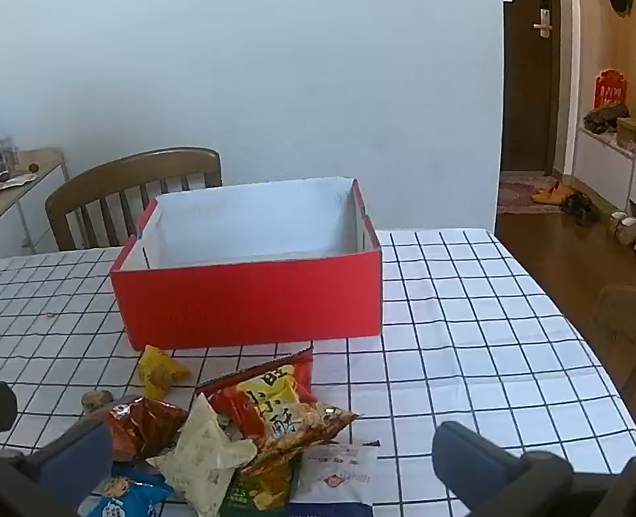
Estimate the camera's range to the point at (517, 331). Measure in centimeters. Maybe 53.4 cm.
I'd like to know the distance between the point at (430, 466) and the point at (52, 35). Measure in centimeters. Looks like 139.1 cm.
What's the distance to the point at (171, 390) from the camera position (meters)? The point at (171, 390) sits about 0.478 m away.
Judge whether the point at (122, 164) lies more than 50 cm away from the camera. Yes
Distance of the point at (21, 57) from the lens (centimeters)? Somewhere near 116.5 cm.
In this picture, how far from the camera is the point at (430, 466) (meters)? Looks like 0.382 m.
